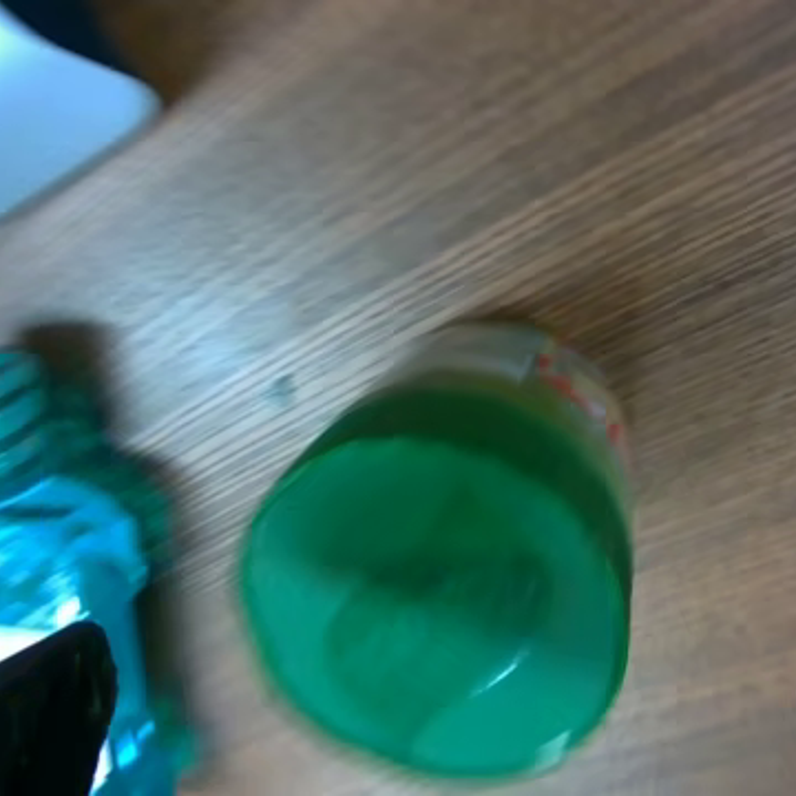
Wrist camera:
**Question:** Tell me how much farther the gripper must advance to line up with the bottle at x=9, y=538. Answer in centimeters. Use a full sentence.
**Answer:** The bottle at x=9, y=538 lies ahead of the gripper tips, along the gripper axis, by 9.2cm.

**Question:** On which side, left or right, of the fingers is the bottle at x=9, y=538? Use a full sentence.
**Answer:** For alignment with the bottle at x=9, y=538, the direction of travel is left.

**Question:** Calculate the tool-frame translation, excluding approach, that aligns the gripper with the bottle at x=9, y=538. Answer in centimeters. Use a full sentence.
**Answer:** The in-plane displacement from the gripper axis to the bottle at x=9, y=538 amounts to 12.6cm to the left and 4.8cm down.

